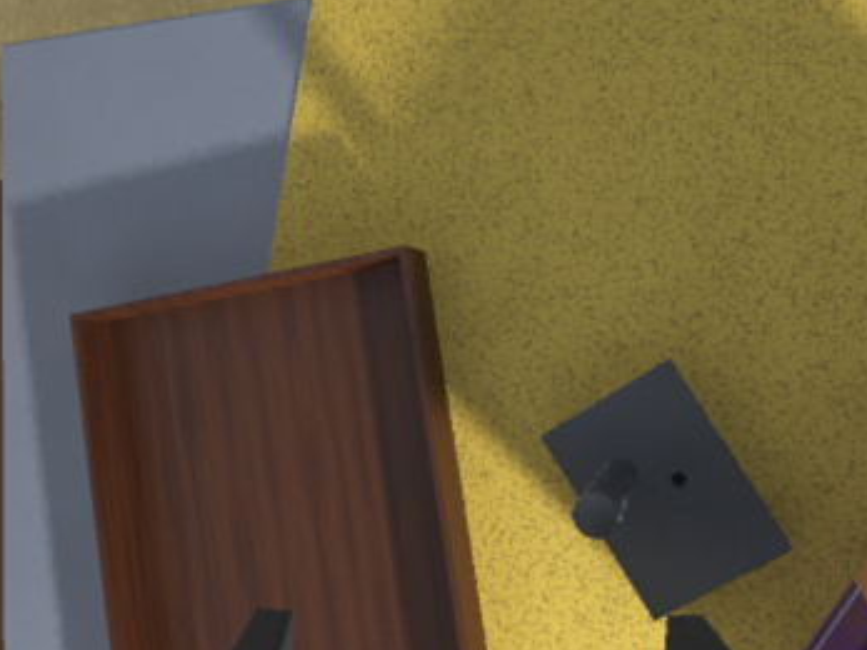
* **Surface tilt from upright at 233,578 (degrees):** 90 degrees
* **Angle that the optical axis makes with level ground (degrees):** 73 degrees
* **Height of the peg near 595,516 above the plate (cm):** 5.9cm
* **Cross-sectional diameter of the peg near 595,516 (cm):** 1.1cm
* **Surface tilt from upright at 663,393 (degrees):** 90 degrees
